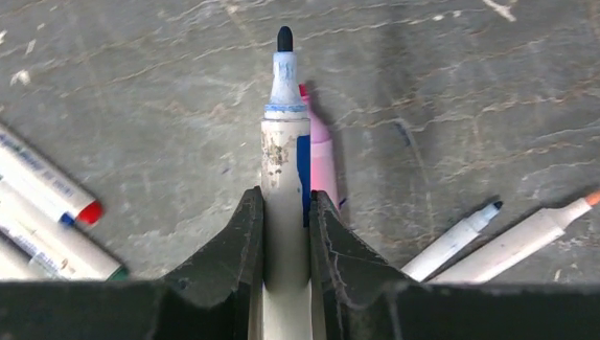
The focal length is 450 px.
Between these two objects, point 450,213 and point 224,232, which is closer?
point 224,232

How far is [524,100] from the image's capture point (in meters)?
0.18

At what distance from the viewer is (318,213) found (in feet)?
0.39

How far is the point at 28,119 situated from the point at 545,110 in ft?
0.84

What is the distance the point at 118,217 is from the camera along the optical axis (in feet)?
0.81

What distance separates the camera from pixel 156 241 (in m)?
0.24

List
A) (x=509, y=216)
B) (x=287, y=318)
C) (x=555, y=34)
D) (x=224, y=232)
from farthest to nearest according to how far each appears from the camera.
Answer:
(x=509, y=216)
(x=555, y=34)
(x=287, y=318)
(x=224, y=232)

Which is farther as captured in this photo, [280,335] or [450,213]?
[450,213]

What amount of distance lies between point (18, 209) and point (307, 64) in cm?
18.4

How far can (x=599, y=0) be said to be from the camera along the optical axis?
16.3 centimetres

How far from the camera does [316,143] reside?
192 mm

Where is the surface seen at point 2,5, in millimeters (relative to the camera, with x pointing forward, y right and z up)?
(231, -157, 87)

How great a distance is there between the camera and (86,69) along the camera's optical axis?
0.746 feet

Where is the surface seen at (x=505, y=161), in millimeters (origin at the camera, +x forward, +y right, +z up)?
(187, 85, 4)

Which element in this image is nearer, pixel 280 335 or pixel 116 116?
pixel 280 335

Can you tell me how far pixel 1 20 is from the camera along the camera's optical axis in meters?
0.23

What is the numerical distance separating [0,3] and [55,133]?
0.07 m

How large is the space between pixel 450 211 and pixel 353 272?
0.13m

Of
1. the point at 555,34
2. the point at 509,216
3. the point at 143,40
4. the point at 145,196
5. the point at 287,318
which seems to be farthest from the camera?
the point at 145,196

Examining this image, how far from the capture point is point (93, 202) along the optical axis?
0.24 metres

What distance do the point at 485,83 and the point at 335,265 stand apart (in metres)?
0.13

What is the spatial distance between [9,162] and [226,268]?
217 mm

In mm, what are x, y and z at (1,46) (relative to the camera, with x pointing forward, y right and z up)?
(238, -162, 67)
